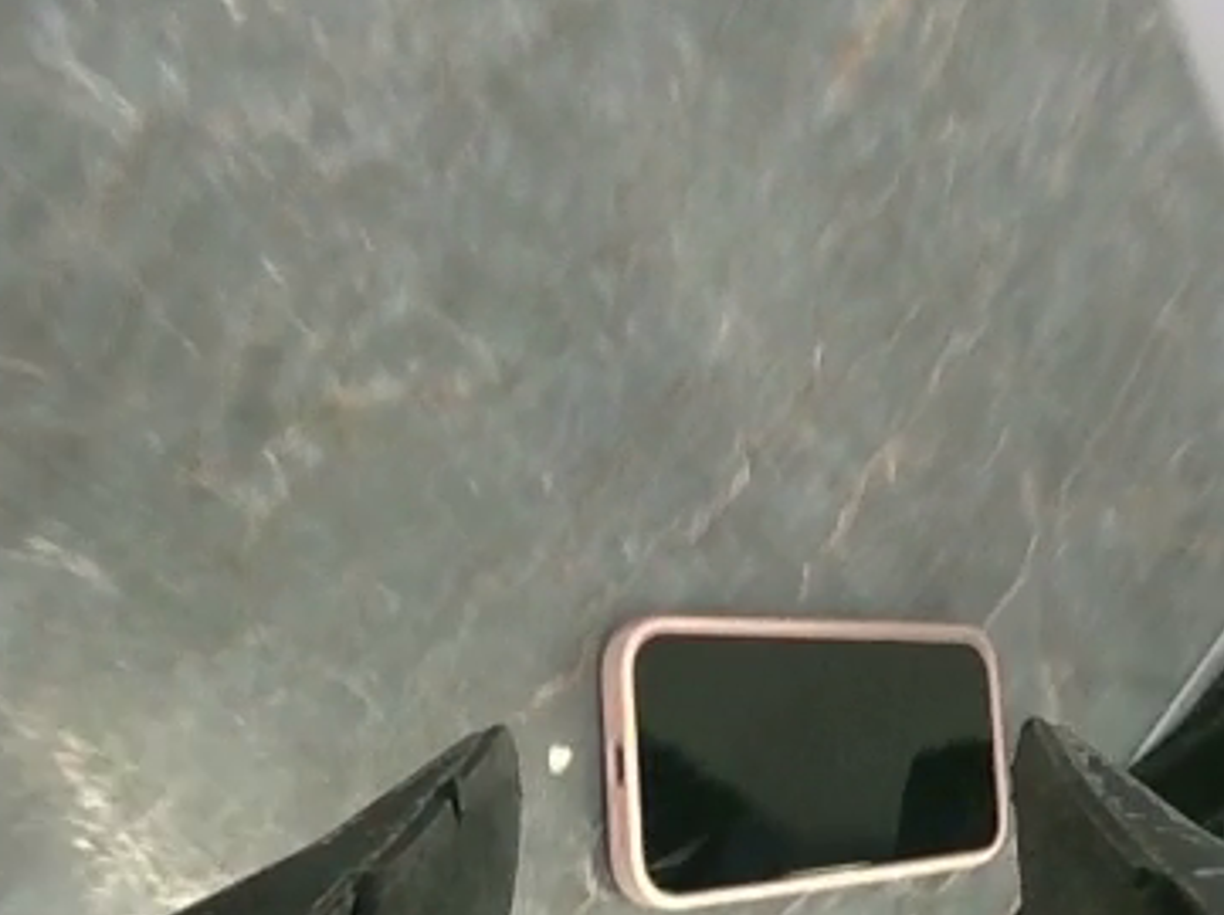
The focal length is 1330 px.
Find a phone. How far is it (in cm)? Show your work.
Pixel: (788, 757)
Opposite edges: (806, 621), (806, 889)
Apparent size = 889 − 621 = 268 px
True size ≈ 7.6 cm
Distance from the camera = focal length × true size / apparent size = 1330 × 7.6 / 268 = 37.7 cm
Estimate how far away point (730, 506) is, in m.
0.387
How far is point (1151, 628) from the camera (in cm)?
53.1
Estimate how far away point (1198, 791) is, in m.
0.291
